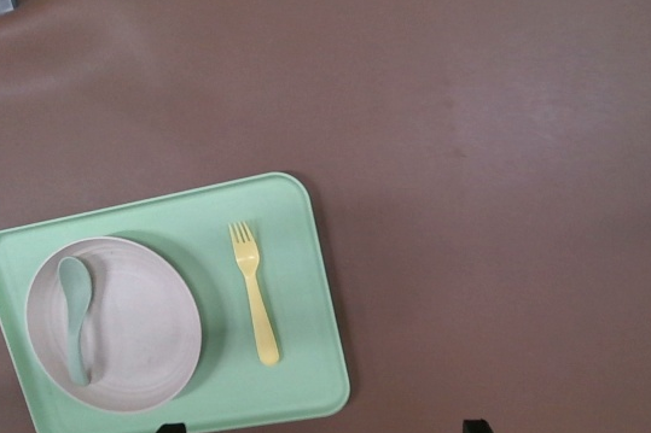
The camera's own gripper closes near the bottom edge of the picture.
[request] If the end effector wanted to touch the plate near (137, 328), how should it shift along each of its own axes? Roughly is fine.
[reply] left 0.23 m; down 0.06 m; forward 0.35 m
